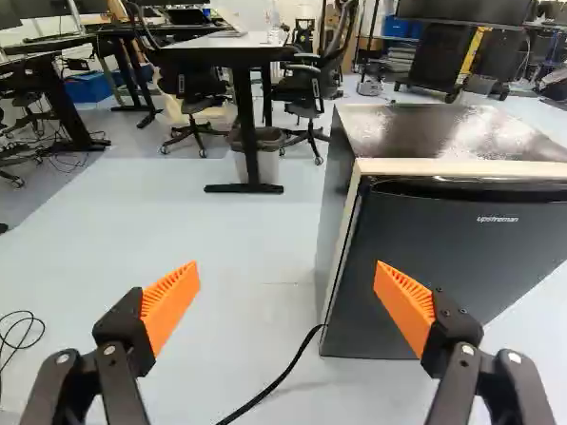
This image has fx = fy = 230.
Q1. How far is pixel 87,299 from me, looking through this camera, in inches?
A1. About 41.3 inches.

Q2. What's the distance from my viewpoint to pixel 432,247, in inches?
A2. Close to 17.0 inches.

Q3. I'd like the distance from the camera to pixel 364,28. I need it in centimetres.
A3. Roughly 420.7 centimetres.

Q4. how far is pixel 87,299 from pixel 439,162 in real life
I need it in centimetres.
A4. Close to 144.1 centimetres.

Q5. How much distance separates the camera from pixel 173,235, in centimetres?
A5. I'd say 134.4 centimetres.

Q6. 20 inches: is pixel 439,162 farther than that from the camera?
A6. No

